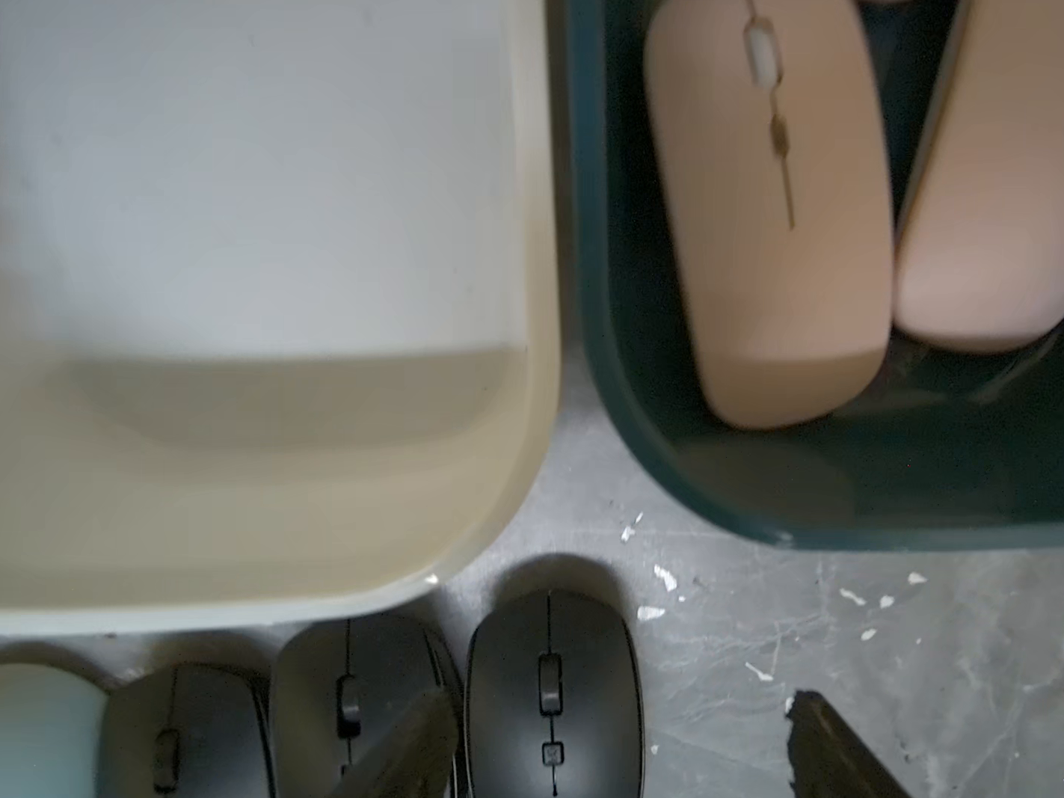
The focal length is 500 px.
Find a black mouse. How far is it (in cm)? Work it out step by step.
Location: (184, 763)
Opposite edges: (98, 771), (271, 771)
Span in the image = 271 - 98 = 173 px
Real span ≈ 5.4 cm
Depth = focal length × real span / span in the image = 500 × 5.4 / 173 = 15.6 cm
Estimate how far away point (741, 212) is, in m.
0.130
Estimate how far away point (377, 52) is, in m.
0.140
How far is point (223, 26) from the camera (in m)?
0.134
